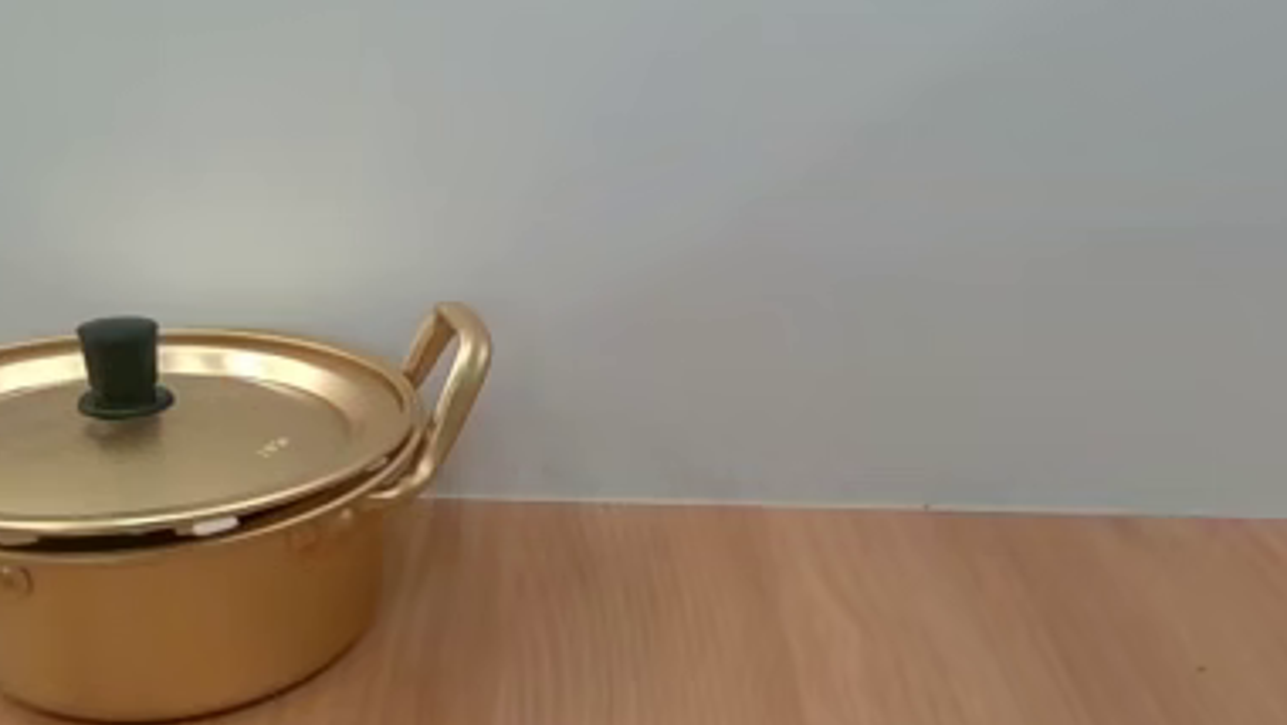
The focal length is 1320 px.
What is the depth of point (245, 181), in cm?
45.3
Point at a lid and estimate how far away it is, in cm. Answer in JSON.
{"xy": [127, 431], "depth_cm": 37.7}
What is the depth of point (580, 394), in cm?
48.6
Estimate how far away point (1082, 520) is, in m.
0.49
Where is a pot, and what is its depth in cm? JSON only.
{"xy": [133, 567], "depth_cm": 34.0}
